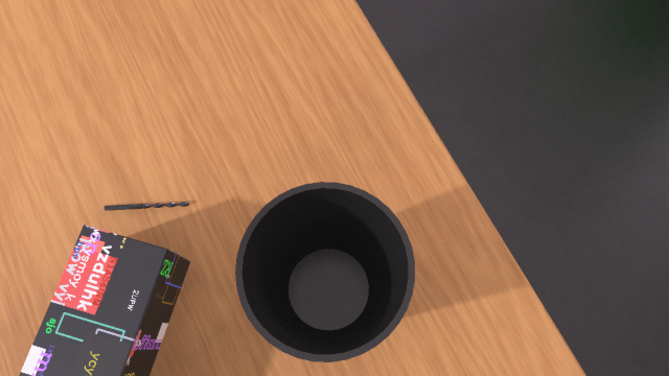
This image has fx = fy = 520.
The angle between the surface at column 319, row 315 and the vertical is 90°.
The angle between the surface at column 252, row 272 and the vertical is 7°.
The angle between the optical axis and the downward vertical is 17°.
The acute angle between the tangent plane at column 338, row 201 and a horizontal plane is 83°.
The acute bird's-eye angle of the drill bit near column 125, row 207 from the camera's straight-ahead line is 88°.
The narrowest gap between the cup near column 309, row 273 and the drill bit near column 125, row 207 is 7.7 cm.
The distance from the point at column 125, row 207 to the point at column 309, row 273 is 12.6 cm.
